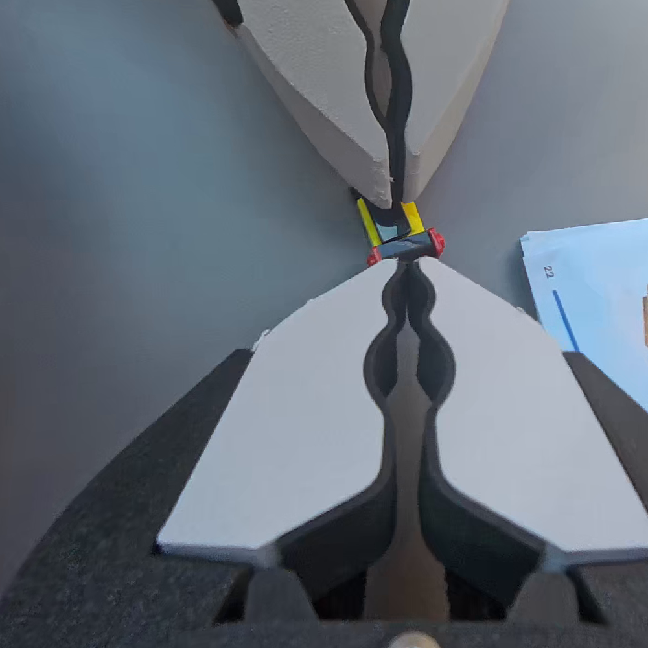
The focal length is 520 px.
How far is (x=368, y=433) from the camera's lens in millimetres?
79

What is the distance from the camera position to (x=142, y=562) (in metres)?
0.07

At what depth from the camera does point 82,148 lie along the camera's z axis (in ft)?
0.55

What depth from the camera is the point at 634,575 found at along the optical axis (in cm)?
5.7

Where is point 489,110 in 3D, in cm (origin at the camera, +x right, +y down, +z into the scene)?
(5.7, -7.3, 16.7)

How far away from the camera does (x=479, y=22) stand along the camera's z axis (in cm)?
10.8

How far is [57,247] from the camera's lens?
164mm

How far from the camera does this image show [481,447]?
2.92 inches

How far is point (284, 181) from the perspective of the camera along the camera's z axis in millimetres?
165

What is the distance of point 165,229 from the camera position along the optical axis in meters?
0.16

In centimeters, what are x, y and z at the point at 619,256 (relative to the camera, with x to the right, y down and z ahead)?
(9.3, -2.1, 14.8)
